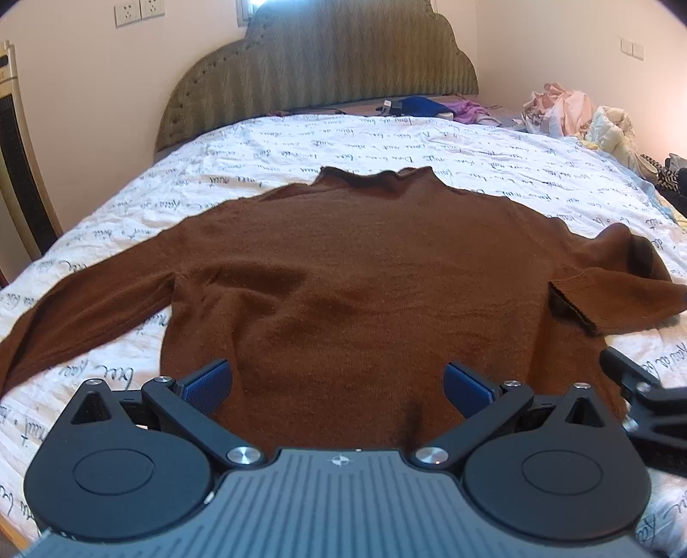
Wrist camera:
Query: Please tell me the depth of the green padded headboard at pixel (326, 73) as seen from the camera. Answer in metres.
Result: About 1.113 m.
Query: How far off is the brown long-sleeved sweater at pixel (344, 266) from whoever took this picture? Answer in metres.
Result: About 0.279 m.
Query: How far off is point (153, 401) from whoever took this picture? Answer in metres.
Result: About 0.077 m.
Query: At what distance from the camera does point (396, 410) appear? Answer in metres.
Result: About 0.172 m.
